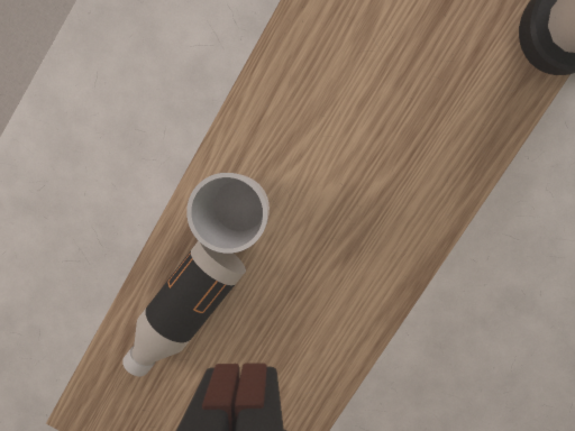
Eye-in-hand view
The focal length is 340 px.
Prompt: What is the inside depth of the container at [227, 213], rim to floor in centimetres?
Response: approximately 6.9 cm

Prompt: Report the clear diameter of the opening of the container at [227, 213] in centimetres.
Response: approximately 6.3 cm

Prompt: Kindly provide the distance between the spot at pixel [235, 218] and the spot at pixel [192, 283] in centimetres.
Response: approximately 8.3 cm

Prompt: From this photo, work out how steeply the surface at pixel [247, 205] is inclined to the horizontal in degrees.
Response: approximately 0°

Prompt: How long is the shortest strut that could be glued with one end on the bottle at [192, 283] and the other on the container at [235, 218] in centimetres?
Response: approximately 1.1 cm

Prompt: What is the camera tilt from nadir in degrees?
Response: approximately 7°

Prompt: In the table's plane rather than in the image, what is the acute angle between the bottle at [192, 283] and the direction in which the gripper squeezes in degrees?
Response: approximately 51°

